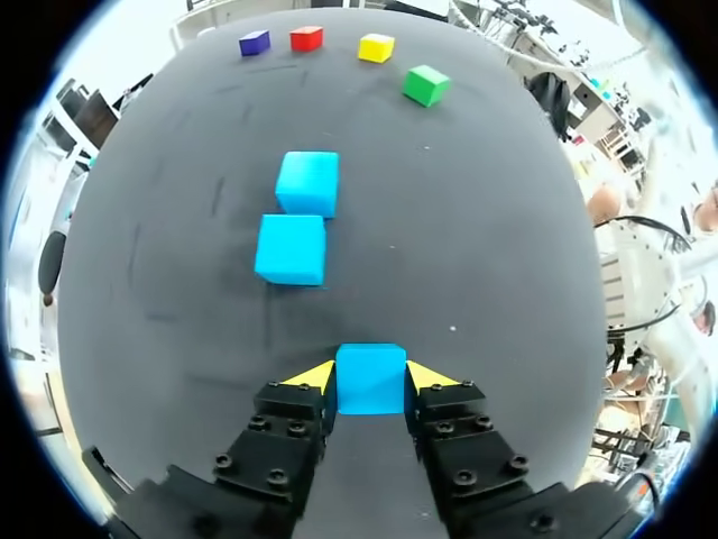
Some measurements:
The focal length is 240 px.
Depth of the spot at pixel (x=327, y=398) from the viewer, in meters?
~0.078 meters
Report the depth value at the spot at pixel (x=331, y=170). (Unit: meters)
~0.117 meters
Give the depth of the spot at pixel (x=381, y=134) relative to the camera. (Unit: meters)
~0.163 meters
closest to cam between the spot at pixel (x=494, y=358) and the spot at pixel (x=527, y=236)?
The spot at pixel (x=494, y=358)
